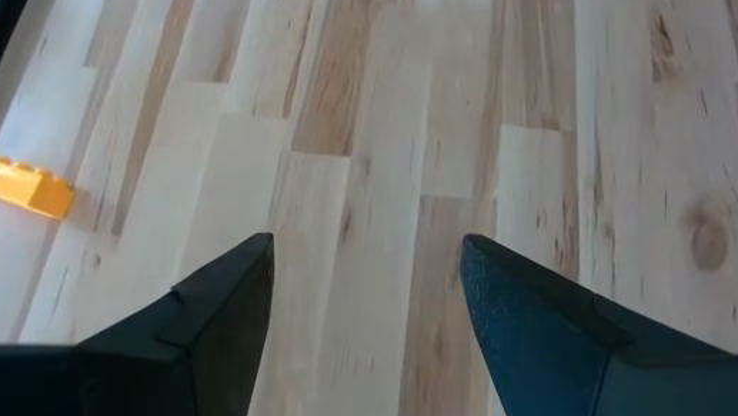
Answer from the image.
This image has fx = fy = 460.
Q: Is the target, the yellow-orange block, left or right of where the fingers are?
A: left
